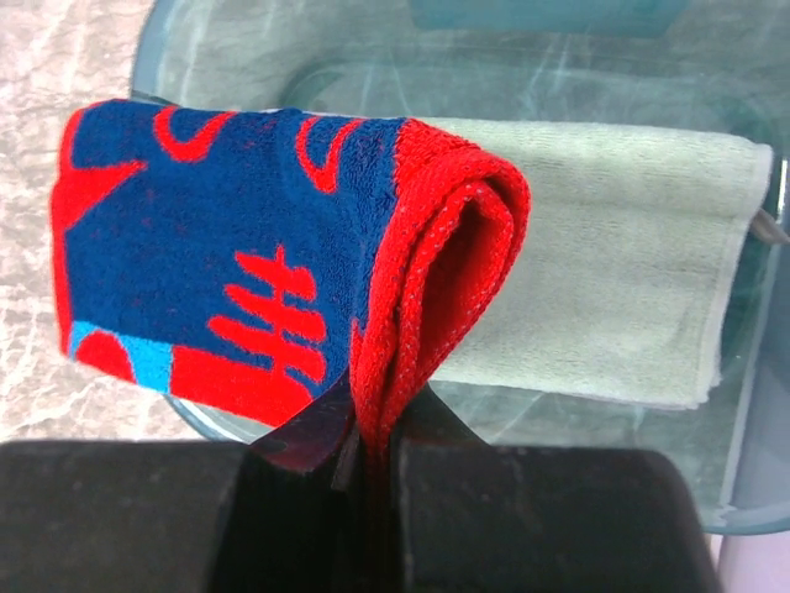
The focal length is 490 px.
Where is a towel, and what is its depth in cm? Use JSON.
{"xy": [607, 311], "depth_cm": 22.9}
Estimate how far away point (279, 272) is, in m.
0.178
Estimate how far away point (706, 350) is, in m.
0.226
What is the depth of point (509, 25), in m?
0.267
